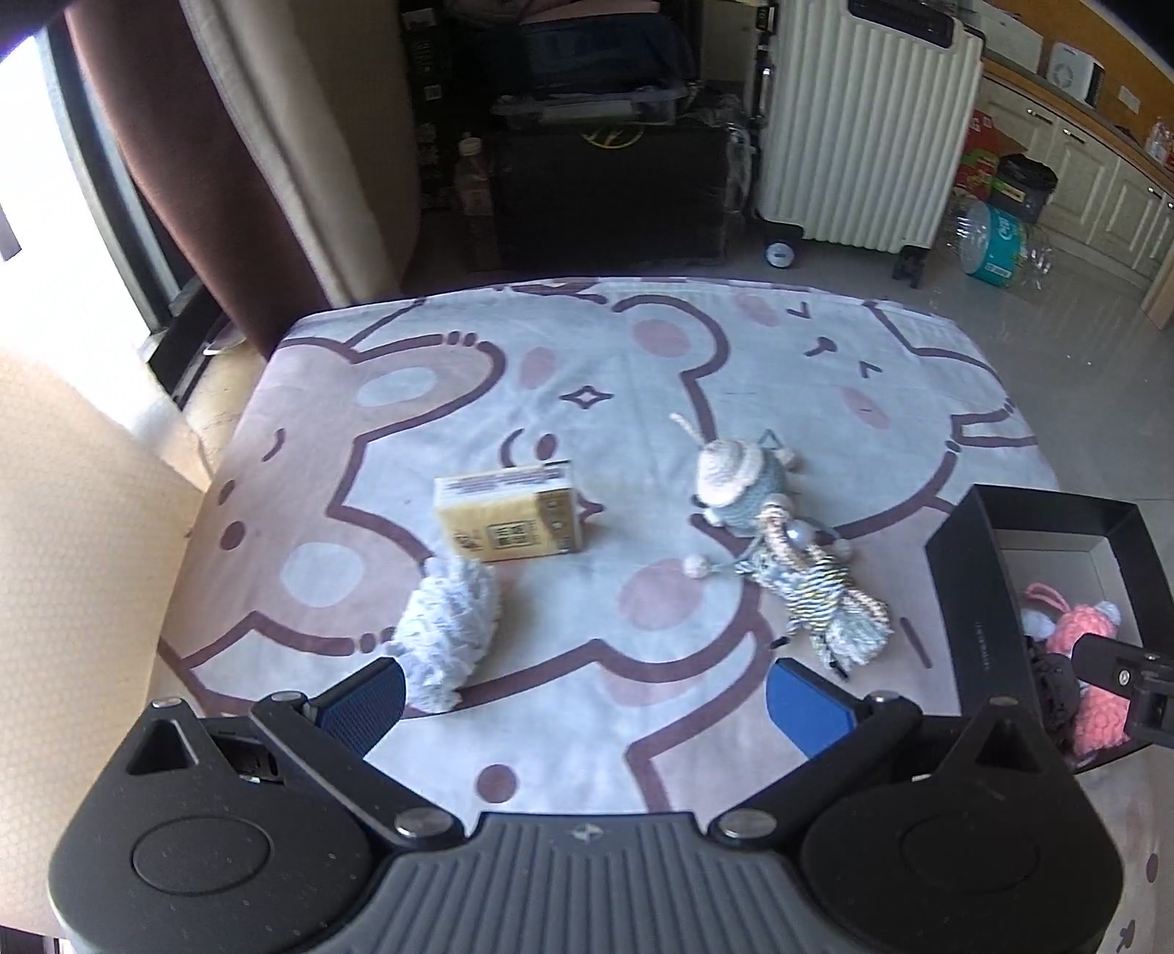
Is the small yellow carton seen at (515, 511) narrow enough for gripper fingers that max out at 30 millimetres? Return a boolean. False
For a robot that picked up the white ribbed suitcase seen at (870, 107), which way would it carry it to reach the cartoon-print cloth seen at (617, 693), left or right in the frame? left
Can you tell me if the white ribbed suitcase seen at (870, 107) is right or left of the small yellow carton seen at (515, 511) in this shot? right
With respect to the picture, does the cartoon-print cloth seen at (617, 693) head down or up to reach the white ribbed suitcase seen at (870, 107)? up
